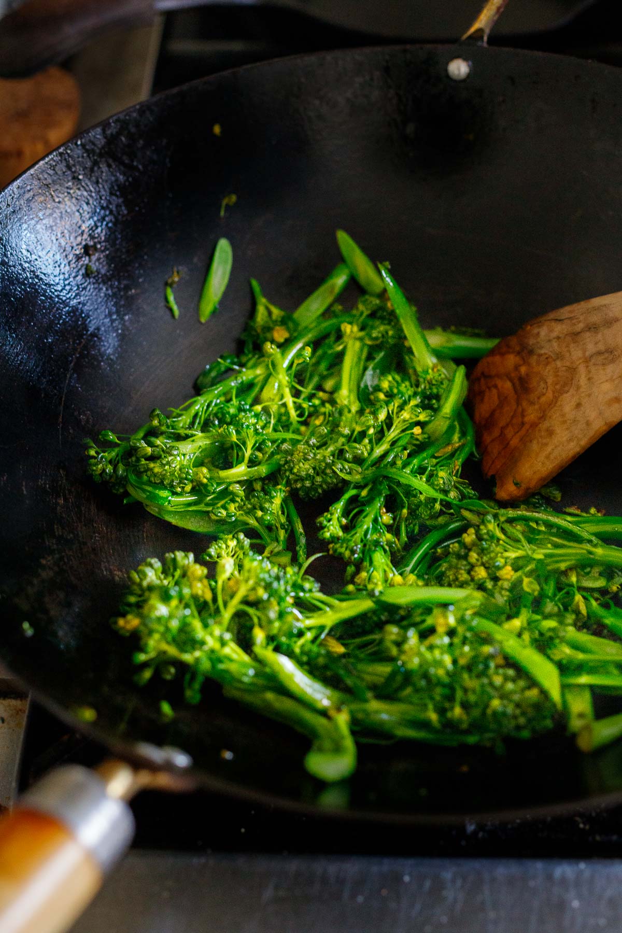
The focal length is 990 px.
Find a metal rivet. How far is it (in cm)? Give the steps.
Position in the image: (163, 755)
Edges: (134, 748), (192, 762)
Size in the image = √((192 - 134)² + (762 - 748)²) = 60 px
Actual size ≈ 1.7 cm
Depth = focal length × actual size / size in the image = 990 × 1.7 / 60 = 28.1 cm
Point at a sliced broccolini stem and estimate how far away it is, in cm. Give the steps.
Position in the image: (311, 725)
Edges: (227, 687), (355, 765)
Size in the image = √((355 - 227)² + (765 - 687)²) = 150 px
Actual size ≈ 5.0 cm
Depth = focal length × actual size / size in the image = 990 × 5.0 / 150 = 33.0 cm
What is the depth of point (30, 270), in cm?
42.3
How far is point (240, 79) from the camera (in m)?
0.482
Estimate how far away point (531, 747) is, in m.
0.341
